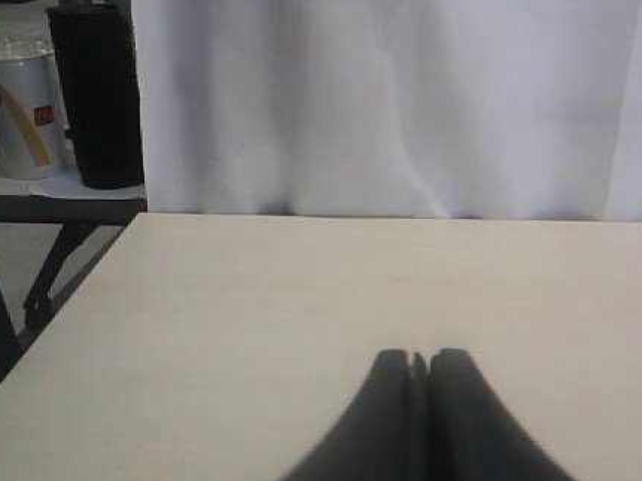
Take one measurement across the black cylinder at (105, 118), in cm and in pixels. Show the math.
True span ≈ 19.4 cm
Edge pixels: (86, 5), (118, 186)
Span in pixels = √((118 − 86)² + (186 − 5)²) = 184 px
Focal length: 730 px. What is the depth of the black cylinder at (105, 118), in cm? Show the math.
Depth = focal length × true span ÷ span in pixels = 730 × 19.4 ÷ 184 = 77.0 cm
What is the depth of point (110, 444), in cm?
41.1
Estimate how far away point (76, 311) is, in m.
0.53
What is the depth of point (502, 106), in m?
0.65
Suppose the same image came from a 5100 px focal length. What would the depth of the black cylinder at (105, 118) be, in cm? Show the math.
Depth = focal length × true span ÷ span in pixels = 5100 × 19.4 ÷ 184 = 537.7 cm
